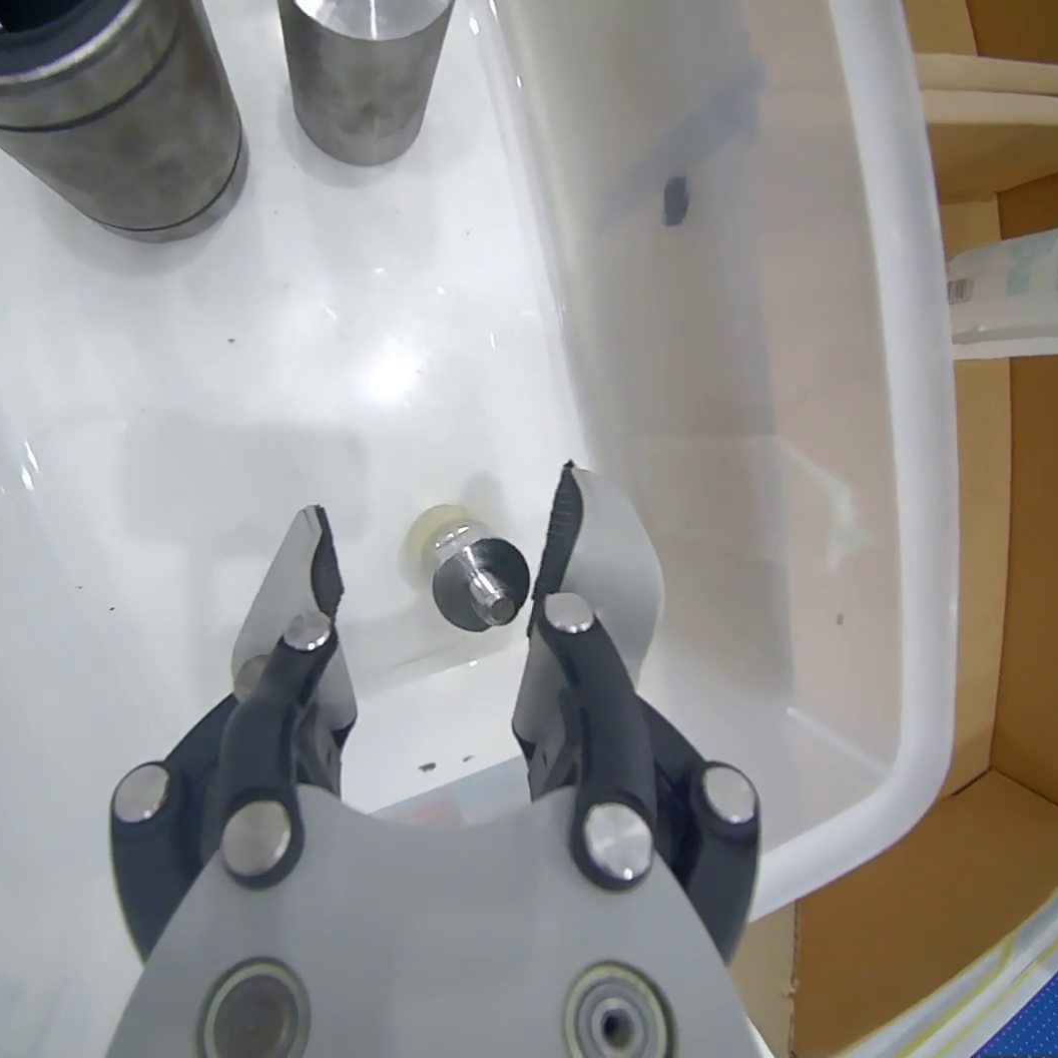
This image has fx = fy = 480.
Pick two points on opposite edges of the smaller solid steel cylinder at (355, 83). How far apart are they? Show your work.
Actual size: about 3.4 cm
Opposite edges: (290, 83), (432, 83)
Apparent size = 432 - 290 = 142 px
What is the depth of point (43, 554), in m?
0.14
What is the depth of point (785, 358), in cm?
8.7
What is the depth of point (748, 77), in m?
0.07
